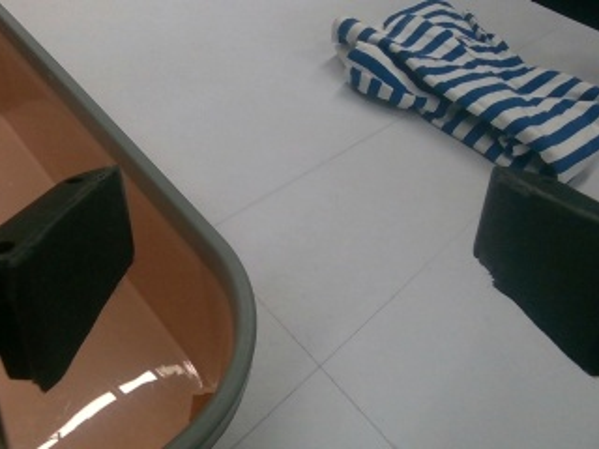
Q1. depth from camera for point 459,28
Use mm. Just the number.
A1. 376

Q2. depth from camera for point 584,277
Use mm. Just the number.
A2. 69

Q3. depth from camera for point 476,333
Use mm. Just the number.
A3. 213

